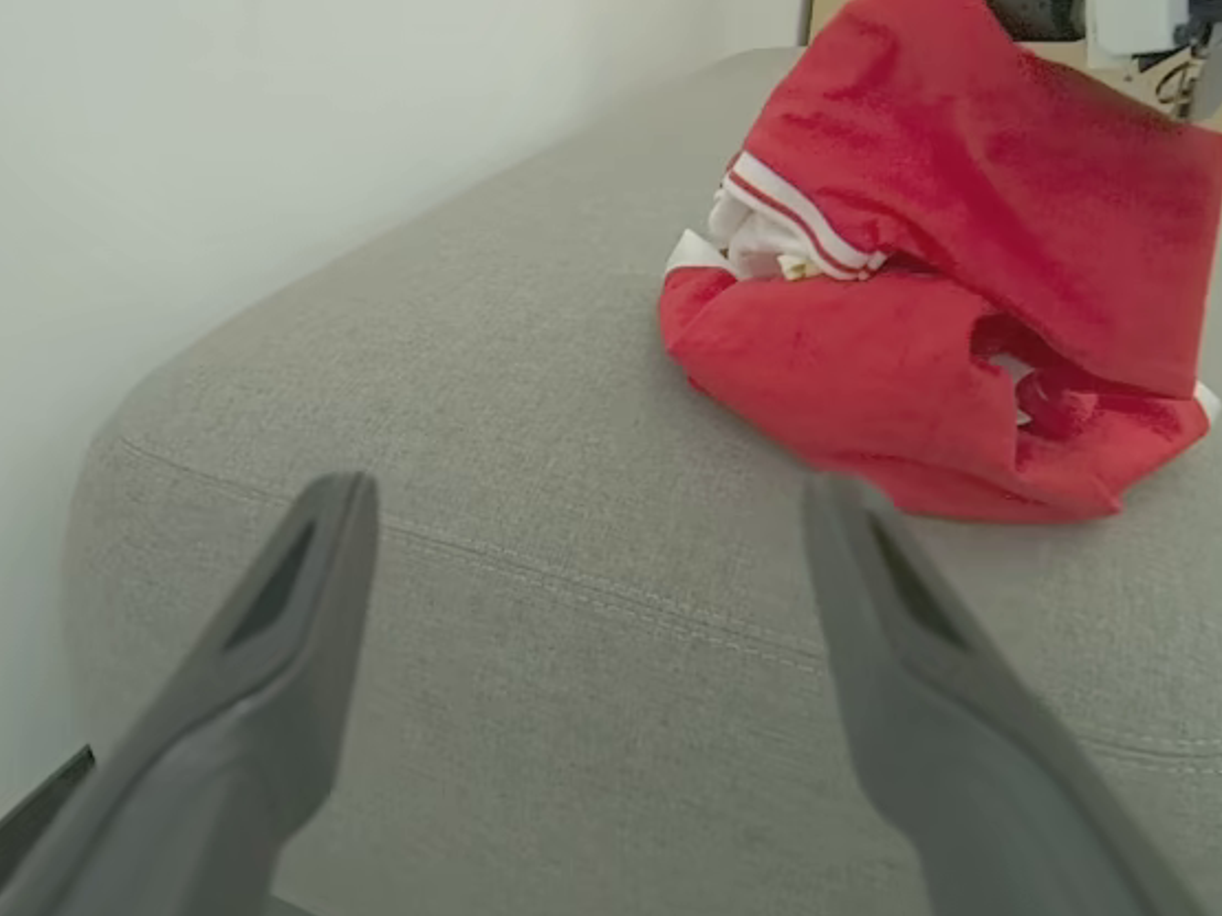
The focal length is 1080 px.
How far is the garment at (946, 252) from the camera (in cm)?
41.1
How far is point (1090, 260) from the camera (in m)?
0.37
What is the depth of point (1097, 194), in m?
0.36
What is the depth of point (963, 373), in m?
0.36
